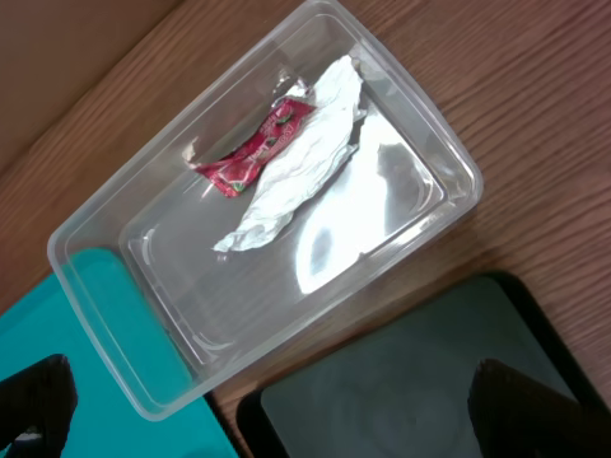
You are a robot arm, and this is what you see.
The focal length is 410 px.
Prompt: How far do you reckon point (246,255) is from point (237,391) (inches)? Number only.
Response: 5.5

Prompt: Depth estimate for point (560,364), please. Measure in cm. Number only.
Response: 35.5

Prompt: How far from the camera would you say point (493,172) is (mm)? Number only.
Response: 370

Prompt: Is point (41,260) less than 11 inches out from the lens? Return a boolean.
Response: false

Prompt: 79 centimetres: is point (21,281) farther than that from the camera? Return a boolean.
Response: false

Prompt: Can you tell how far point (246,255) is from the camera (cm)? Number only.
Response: 41.2

